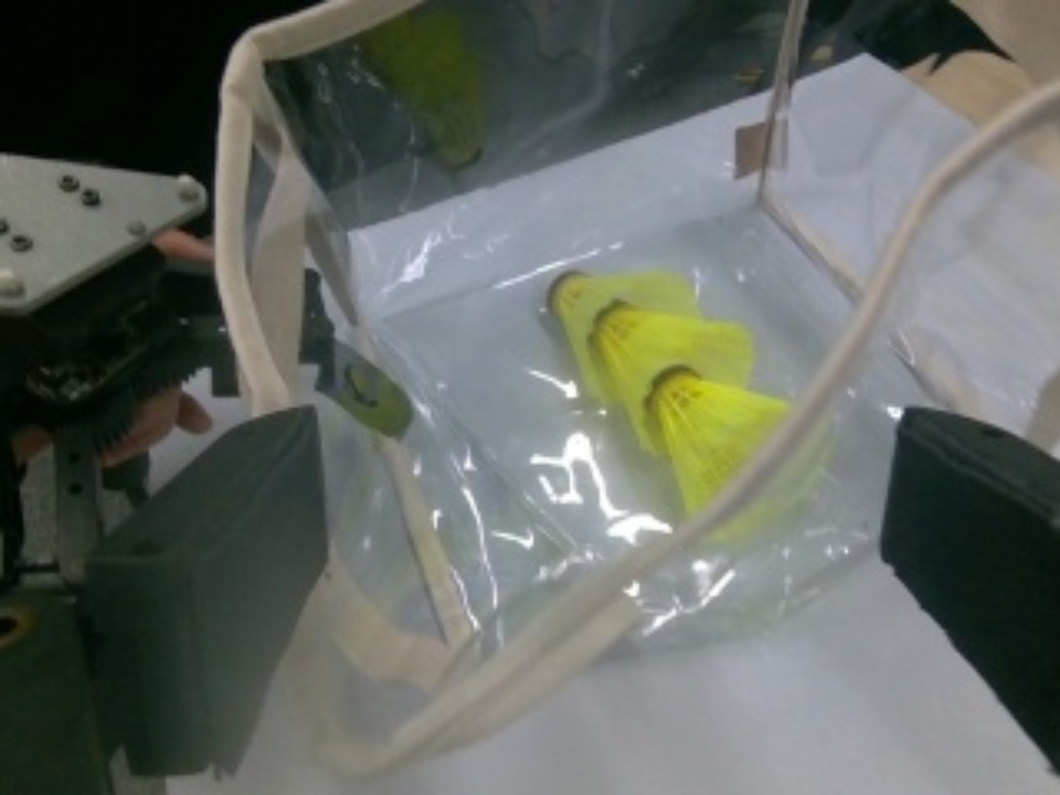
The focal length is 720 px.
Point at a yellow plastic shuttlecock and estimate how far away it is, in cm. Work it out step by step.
Location: (644, 339)
Opposite edges: (613, 396), (708, 320)
Apparent span = sqrt((708 - 613)^2 + (396 - 320)^2) = 122 px
Real span: about 5.3 cm
Depth = focal length * real span / apparent span = 720 * 5.3 / 122 = 31.3 cm
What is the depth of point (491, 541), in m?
0.301
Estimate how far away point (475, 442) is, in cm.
33.2
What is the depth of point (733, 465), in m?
0.270
